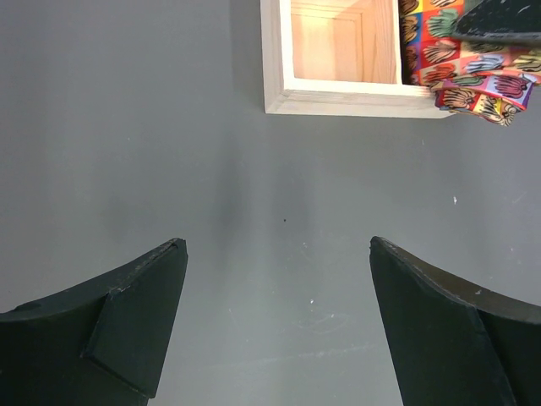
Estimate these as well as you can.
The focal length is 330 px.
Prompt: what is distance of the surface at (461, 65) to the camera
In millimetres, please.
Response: 203mm or so.

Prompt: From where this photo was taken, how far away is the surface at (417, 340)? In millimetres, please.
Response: It's roughly 98mm from the lens.

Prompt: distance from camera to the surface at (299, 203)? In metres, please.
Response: Roughly 0.252m.

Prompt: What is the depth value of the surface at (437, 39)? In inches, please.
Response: Its depth is about 8.3in.

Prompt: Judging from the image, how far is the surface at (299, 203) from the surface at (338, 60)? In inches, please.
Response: 4.6in

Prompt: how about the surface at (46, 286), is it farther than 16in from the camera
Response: Nope

